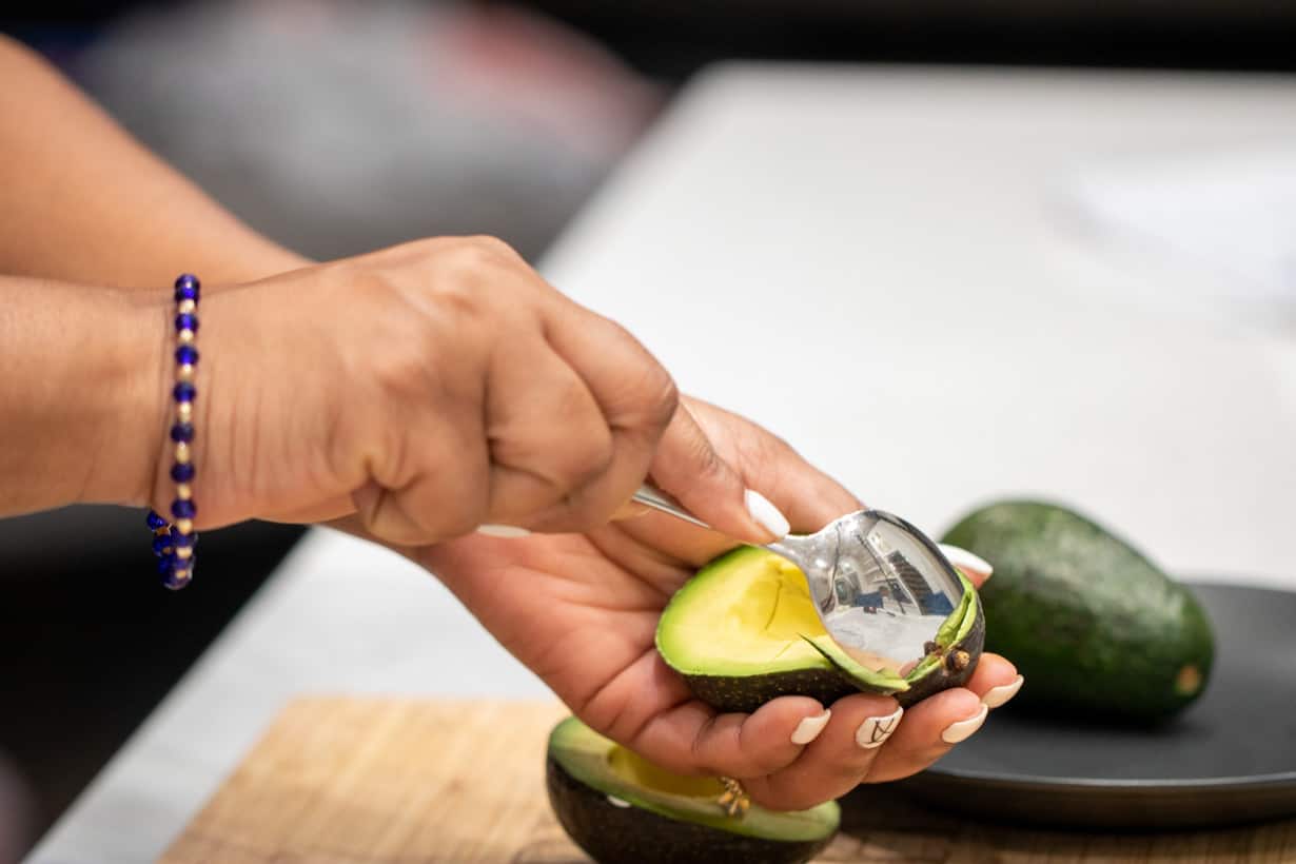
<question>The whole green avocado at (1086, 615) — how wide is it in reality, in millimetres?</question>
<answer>I'd estimate 59 millimetres.</answer>
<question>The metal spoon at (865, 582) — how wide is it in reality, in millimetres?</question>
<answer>I'd estimate 38 millimetres.</answer>
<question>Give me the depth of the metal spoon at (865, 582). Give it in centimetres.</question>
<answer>71.0 centimetres from the camera.</answer>
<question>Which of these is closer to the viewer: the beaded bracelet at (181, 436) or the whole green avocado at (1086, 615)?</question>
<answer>The beaded bracelet is nearer.</answer>
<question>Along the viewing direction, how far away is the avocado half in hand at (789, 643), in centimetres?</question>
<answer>Estimated at 71.2 centimetres.</answer>
